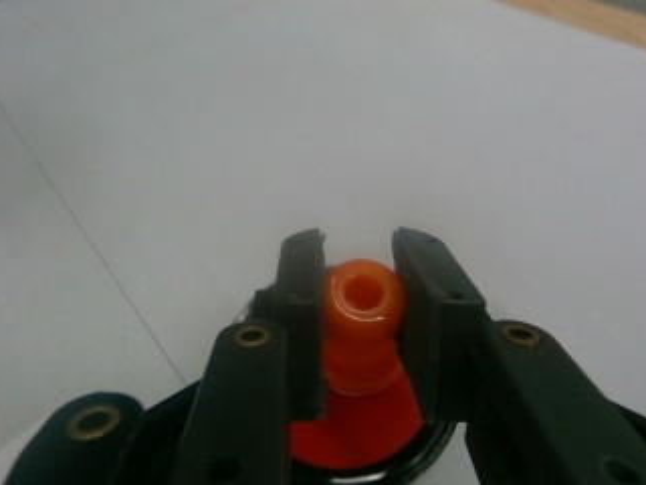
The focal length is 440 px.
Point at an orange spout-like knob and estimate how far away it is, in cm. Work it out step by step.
Location: (364, 308)
Edges: (365, 261), (365, 393)
Apparent size = 393 − 261 = 132 px
Physical size ≈ 3.0 cm
Distance from the camera = focal length × physical size ÷ apparent size = 440 × 3.0 ÷ 132 = 10.0 cm
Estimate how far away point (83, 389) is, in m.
0.136
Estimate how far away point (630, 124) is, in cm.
20.9
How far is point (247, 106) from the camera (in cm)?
23.1
